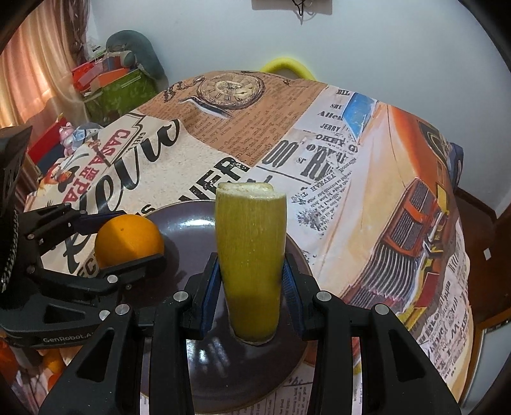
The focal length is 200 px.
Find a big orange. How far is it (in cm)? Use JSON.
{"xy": [126, 238], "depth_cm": 13.0}
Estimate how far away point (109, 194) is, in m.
0.222
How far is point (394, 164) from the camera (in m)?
0.206
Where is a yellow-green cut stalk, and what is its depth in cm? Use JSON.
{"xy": [251, 212], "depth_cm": 9.2}
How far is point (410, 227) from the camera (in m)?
0.168
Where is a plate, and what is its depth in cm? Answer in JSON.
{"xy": [233, 373], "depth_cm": 10.9}
